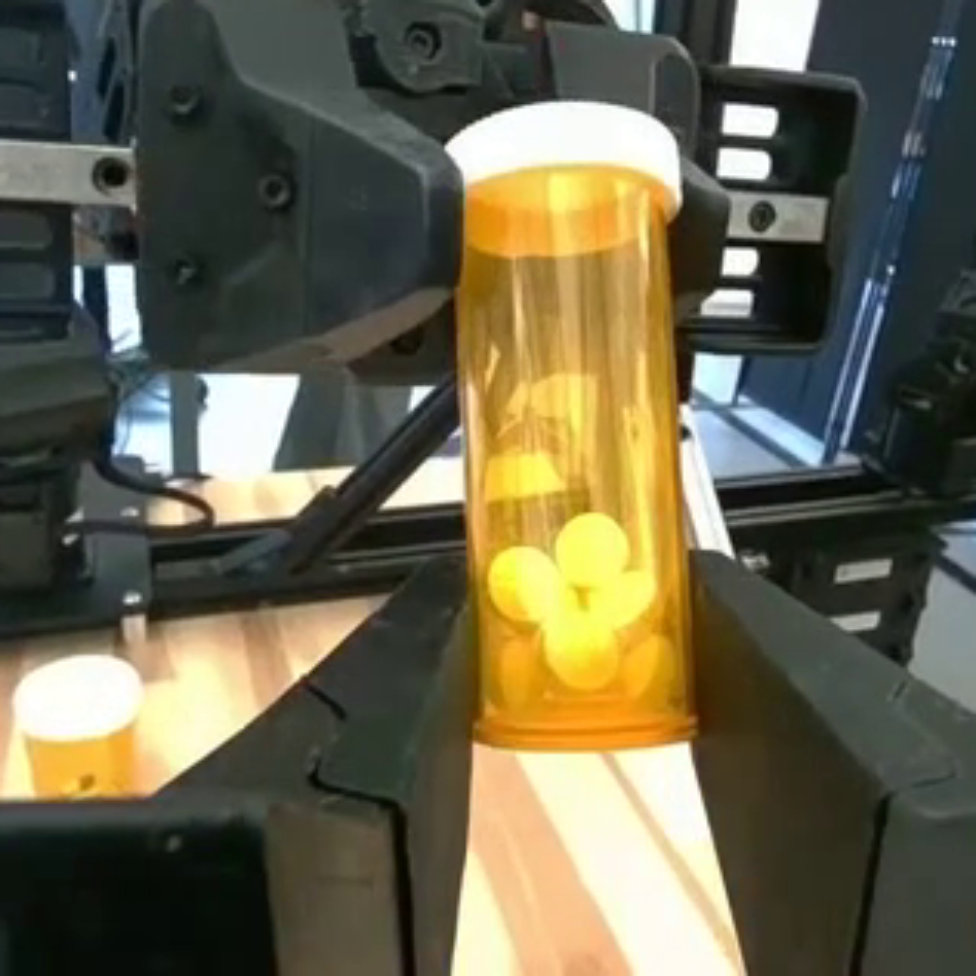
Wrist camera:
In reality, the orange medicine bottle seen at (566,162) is 2.1 centimetres wide.
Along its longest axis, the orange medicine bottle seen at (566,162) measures 6.1 centimetres.
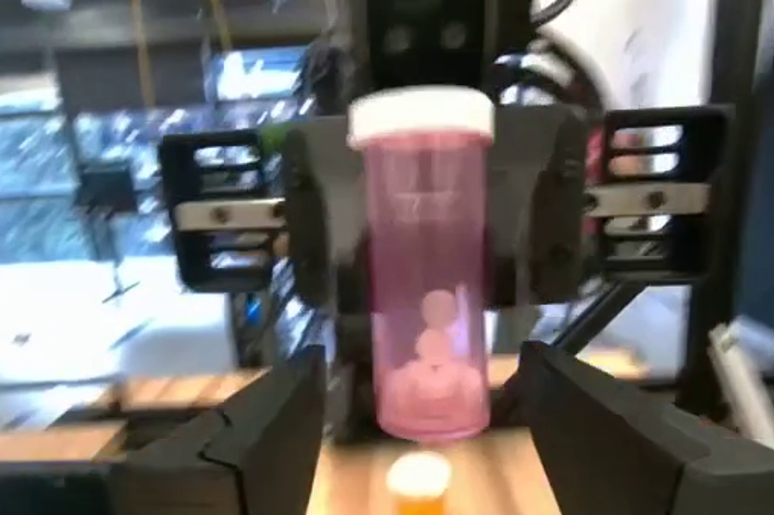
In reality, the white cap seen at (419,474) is 4.9 centimetres wide.
